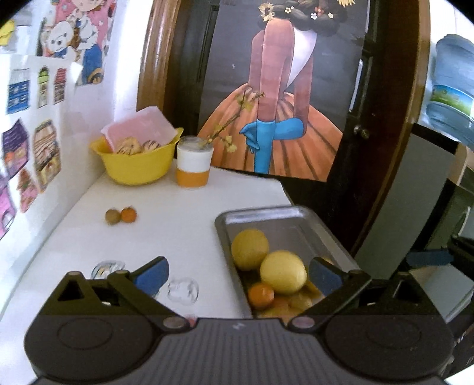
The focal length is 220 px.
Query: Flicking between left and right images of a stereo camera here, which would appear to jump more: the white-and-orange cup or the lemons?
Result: the lemons
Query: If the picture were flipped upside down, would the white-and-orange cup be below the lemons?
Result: yes
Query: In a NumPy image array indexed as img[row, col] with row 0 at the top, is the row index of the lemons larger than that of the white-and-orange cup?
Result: yes
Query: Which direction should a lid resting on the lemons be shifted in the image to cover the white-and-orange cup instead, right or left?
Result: left
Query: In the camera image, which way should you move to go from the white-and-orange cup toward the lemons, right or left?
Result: right
